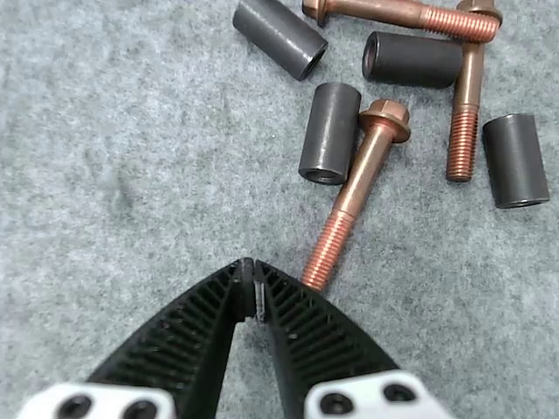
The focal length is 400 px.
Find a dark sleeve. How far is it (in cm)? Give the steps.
Position in the image: (331, 132)
Opposite edges: (321, 183), (342, 84)
Size in the image = √((342 − 321)² + (183 − 84)²) = 101 px
Actual size ≈ 3.6 cm
Depth = focal length × actual size / size in the image = 400 × 3.6 / 101 = 14.3 cm
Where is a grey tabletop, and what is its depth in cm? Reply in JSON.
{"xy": [113, 156], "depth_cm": 14.9}
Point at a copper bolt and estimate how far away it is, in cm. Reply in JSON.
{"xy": [359, 191], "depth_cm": 14.4}
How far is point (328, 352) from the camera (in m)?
0.09
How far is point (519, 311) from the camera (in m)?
0.15
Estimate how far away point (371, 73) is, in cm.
15.3
